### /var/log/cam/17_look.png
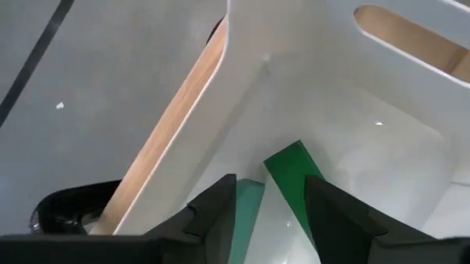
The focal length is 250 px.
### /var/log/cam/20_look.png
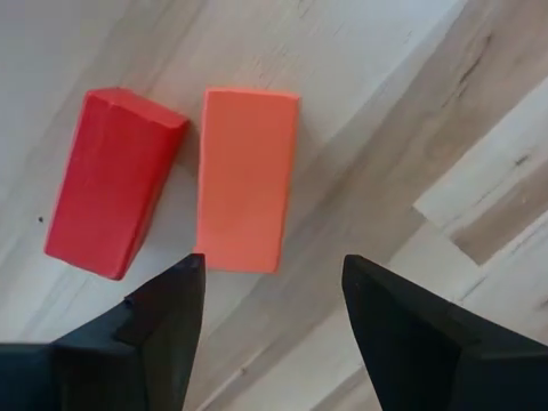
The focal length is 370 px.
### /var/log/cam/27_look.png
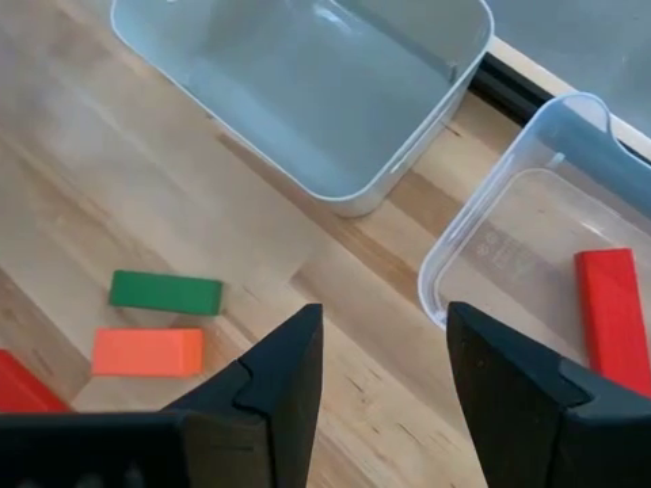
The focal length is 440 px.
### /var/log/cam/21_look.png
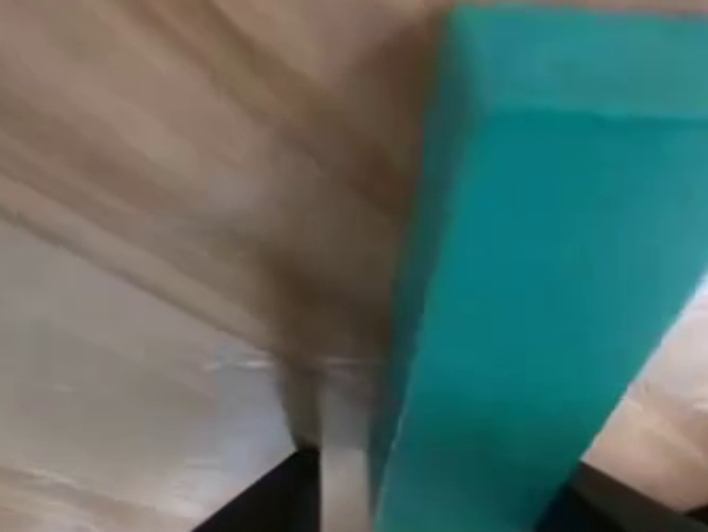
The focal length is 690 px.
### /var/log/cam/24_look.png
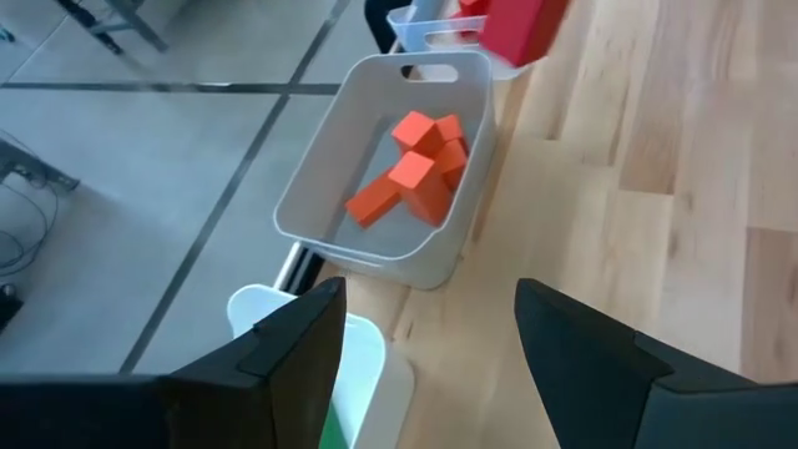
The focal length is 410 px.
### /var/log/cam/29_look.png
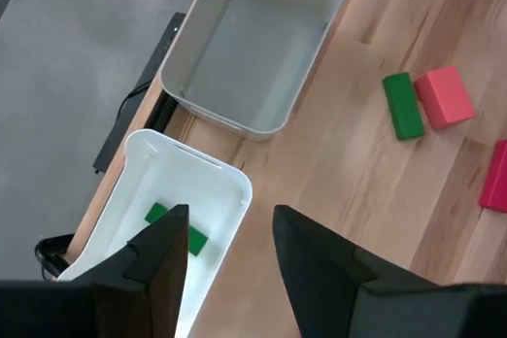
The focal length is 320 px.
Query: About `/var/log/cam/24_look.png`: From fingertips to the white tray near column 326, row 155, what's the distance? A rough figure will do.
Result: 0.28 metres.
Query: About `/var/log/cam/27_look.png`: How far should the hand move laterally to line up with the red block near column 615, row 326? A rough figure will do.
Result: 0.15 metres to the right.
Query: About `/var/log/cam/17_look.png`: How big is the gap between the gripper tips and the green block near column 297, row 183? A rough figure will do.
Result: 0.03 metres.
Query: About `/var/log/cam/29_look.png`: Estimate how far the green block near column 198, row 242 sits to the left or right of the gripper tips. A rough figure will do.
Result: 0.02 metres to the left.
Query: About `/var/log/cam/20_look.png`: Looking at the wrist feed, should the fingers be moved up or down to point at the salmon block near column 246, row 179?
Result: Up.
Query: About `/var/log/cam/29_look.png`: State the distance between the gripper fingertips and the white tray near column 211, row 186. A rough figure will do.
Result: 0.26 metres.
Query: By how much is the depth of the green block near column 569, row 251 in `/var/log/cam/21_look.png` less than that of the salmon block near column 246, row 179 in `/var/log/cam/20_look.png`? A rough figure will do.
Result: 0.06 metres.
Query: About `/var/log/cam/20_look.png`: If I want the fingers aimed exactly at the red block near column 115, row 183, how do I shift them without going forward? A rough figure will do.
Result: 0.05 metres to the left and 0.02 metres up.
